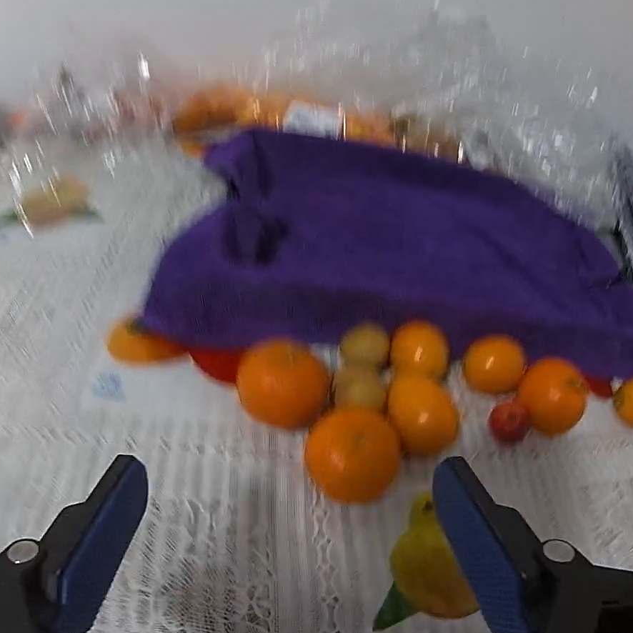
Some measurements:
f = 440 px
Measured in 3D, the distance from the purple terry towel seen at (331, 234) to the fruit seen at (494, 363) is 14.6 cm.
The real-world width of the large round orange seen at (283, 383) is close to 4.0 cm.
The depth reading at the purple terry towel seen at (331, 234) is 30.1 cm.
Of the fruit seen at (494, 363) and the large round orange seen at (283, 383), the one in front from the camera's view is the large round orange.
